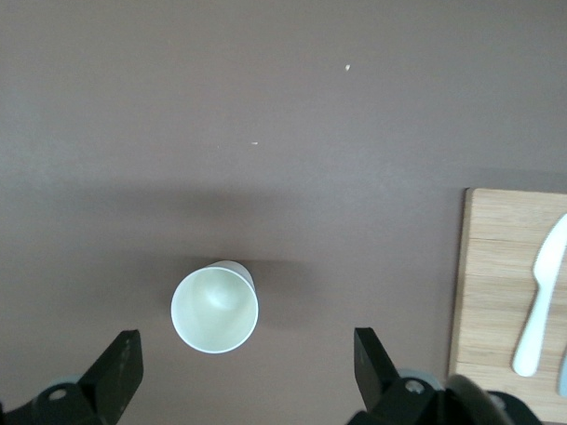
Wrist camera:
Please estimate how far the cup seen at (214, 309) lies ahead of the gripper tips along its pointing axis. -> 0.213 m
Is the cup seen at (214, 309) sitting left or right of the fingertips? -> left
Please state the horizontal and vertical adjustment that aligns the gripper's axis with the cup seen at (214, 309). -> left by 0.048 m; down by 0.079 m
